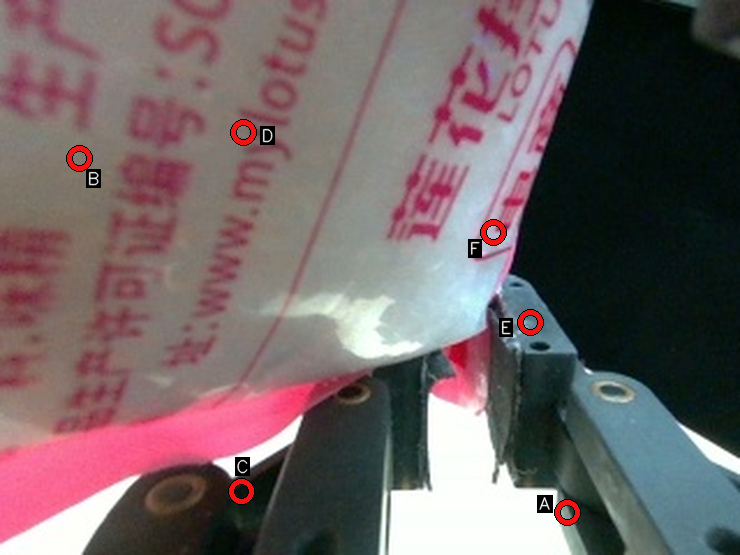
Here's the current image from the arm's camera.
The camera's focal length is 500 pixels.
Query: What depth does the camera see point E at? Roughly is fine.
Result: Looks like 3 inches.
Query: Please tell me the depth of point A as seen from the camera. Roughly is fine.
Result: About 3 inches.
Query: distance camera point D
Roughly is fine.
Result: The depth is 2 inches.
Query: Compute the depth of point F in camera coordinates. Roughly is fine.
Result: Looks like 3 inches.
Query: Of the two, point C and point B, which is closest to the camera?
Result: That's point B.
